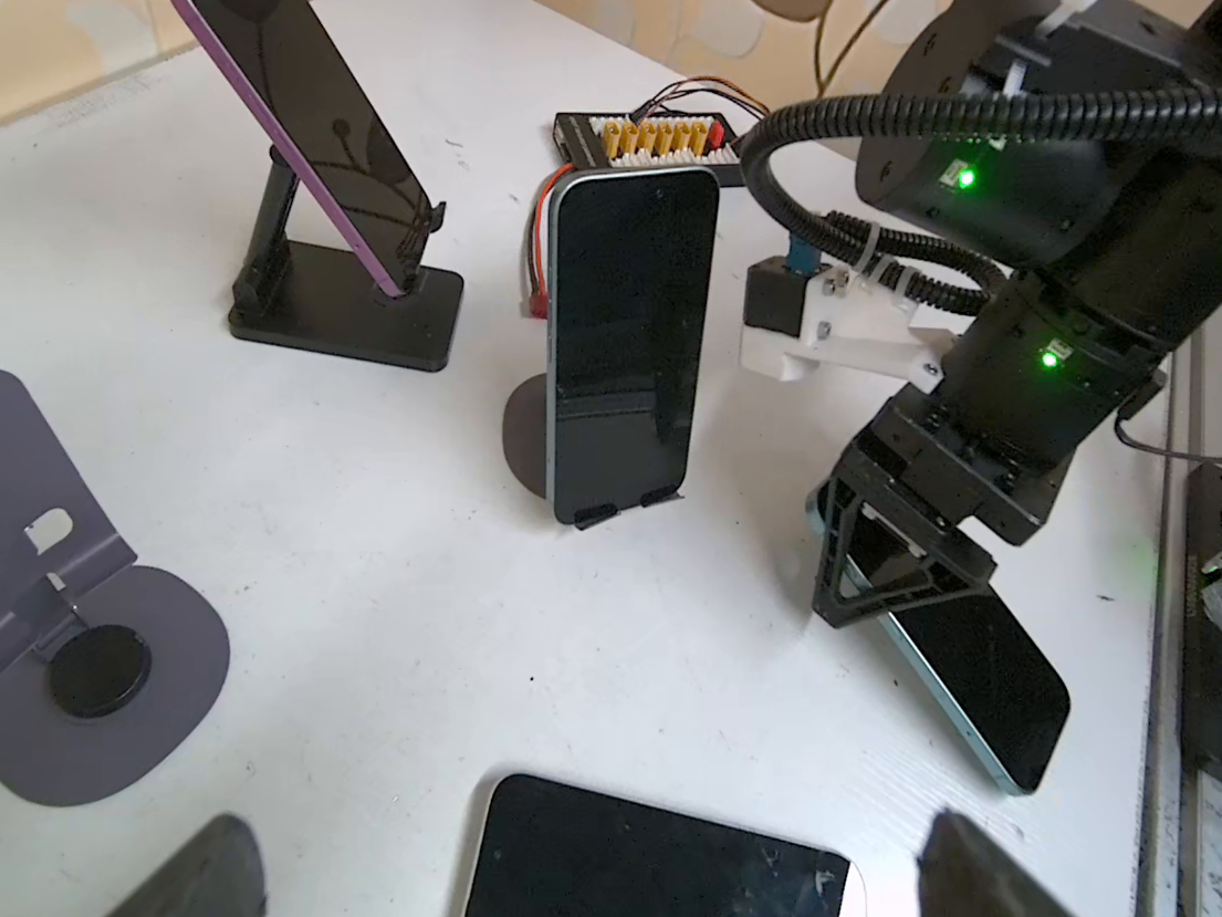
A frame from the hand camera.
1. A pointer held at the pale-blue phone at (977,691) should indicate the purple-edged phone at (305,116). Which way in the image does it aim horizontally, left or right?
left
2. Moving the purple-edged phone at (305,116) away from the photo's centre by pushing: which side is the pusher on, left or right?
right
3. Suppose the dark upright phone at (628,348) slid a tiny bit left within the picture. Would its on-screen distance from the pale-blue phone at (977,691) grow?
yes
